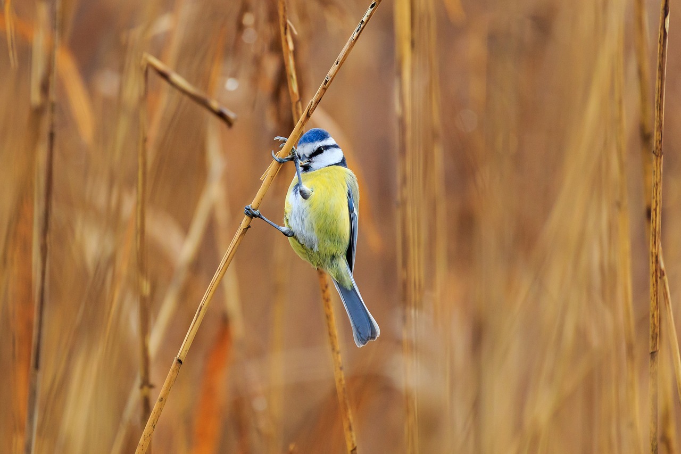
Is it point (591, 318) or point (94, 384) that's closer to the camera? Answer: Point (94, 384)
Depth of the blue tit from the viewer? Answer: 0.389 m
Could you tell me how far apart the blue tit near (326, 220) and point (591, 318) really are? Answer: 0.164 m
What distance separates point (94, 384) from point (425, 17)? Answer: 0.227 m
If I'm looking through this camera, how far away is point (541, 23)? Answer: 0.515 m
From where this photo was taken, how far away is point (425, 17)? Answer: 0.355 m
